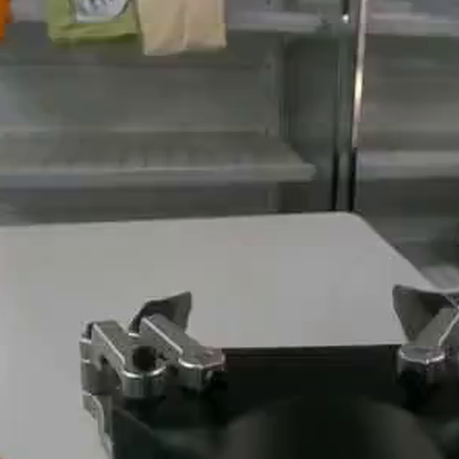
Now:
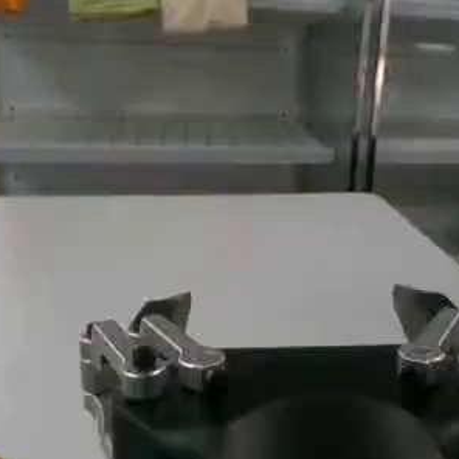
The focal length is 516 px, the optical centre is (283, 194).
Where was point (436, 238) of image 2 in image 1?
[415, 253]
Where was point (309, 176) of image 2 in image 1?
[291, 192]
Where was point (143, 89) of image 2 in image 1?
[125, 110]
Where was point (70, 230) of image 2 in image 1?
[51, 258]
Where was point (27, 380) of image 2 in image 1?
[6, 413]
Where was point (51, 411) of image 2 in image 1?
[31, 444]
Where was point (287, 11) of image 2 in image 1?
[266, 32]
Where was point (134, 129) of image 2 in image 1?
[116, 151]
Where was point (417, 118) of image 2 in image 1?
[398, 132]
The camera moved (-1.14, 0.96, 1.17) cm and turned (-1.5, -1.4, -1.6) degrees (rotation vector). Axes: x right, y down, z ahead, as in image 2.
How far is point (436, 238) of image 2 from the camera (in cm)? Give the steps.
In image 1: (415, 253)
Lens distortion: small
Corrected for the turn = (415, 253) rotated by (1.5, 1.4, 1.6) degrees = (427, 244)
Disparity in x = 427 - 436 = -9 px, too small to triangulate
Estimated depth: about 170.6 cm
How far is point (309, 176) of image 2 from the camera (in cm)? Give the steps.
In image 1: (291, 192)
Lens distortion: small
Corrected for the turn = (291, 192) rotated by (1.5, 1.4, 1.6) degrees = (304, 179)
Disparity in x = 304 - 309 = -5 px, too small to triangulate
Estimated depth: about 156.5 cm
